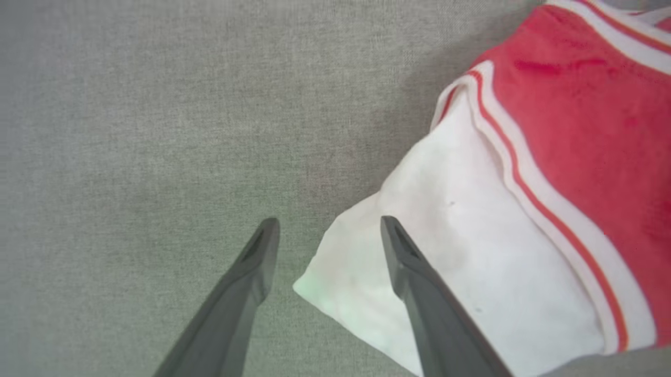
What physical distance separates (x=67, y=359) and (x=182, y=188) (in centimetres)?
13.5

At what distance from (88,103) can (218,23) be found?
88mm

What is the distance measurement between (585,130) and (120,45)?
0.797 ft

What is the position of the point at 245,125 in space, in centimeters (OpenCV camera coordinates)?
(-4.5, -2.8, 12.9)

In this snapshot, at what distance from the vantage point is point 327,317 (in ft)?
0.418

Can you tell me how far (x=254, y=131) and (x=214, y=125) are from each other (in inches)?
0.88

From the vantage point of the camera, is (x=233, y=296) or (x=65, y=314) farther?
(x=65, y=314)

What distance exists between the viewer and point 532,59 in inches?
4.37

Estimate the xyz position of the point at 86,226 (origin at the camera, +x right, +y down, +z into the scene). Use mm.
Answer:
(-142, 26, 140)

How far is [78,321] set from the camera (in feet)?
0.467

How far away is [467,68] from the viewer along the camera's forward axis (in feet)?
0.399

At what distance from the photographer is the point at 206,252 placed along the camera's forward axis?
0.433 feet

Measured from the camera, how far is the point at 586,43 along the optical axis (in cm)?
10.8

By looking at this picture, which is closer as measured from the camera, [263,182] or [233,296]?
[233,296]

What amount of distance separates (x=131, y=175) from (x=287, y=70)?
10.2 cm

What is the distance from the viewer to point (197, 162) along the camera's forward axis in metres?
0.132

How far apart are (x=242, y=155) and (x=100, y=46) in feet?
0.353

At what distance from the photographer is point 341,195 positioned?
4.89 inches

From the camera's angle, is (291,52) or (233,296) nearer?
(233,296)

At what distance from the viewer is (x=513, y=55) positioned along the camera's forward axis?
0.112m

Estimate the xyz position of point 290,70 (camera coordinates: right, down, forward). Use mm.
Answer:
(-22, -55, 128)
